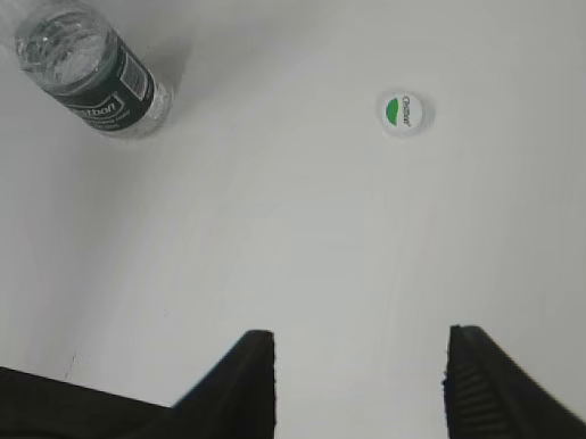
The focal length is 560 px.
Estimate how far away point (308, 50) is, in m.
0.428
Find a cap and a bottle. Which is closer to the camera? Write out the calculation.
Cap: pixel (399, 112), depth ≈ 41.1 cm
Bottle: pixel (91, 69), depth ≈ 33.6 cm
Depths: 33.6 < 41.1
Closer: bottle
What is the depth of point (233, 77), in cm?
42.7
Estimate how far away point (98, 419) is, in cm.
38.3
